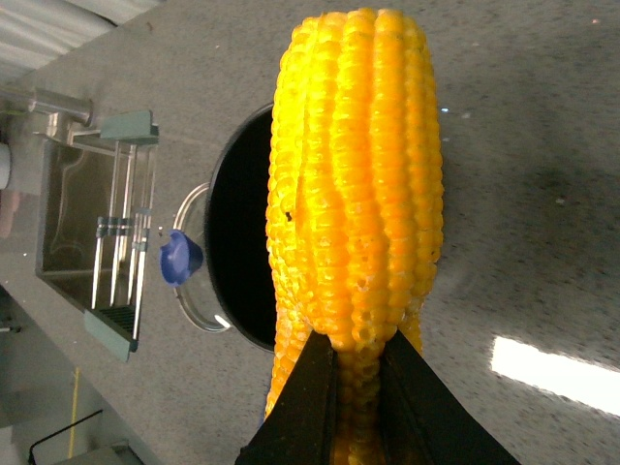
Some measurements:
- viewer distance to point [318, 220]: 84mm
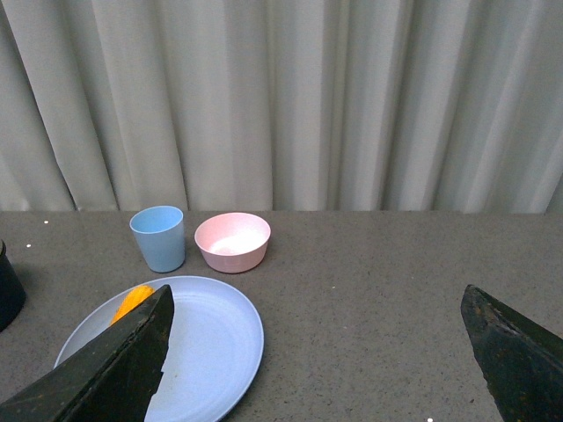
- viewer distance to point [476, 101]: 627mm
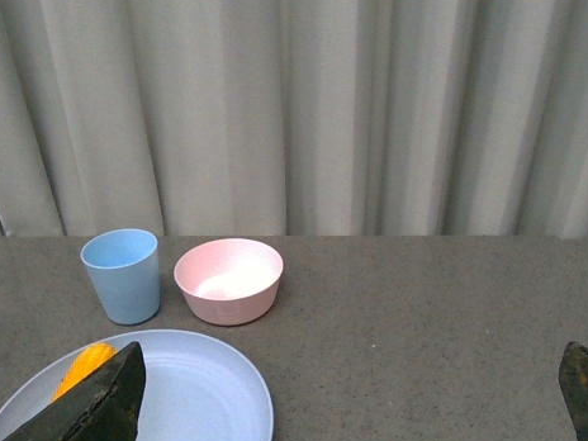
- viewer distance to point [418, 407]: 435mm
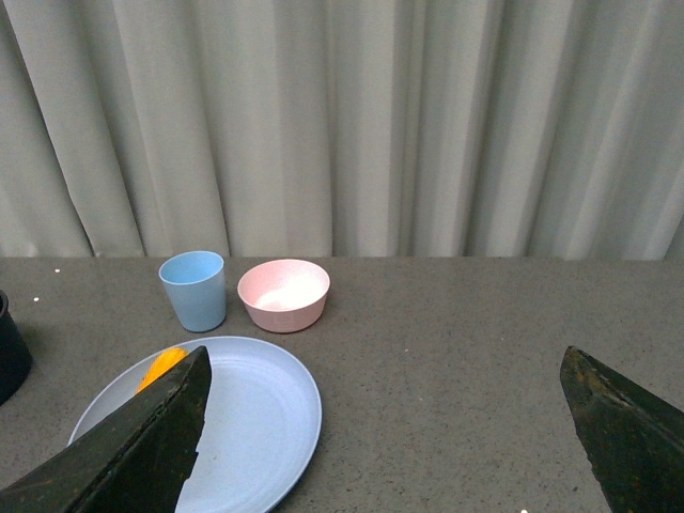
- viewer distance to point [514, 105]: 606mm
